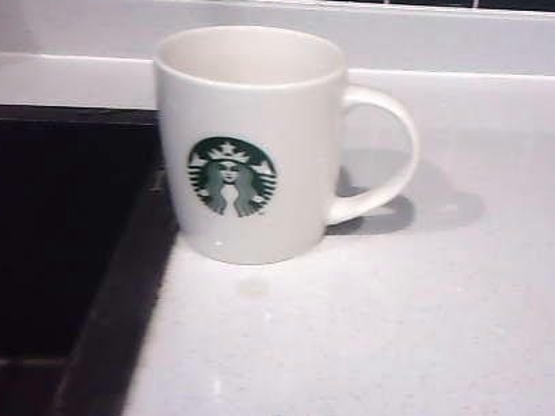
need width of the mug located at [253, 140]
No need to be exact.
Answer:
11 cm
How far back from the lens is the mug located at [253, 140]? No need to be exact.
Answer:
26 cm
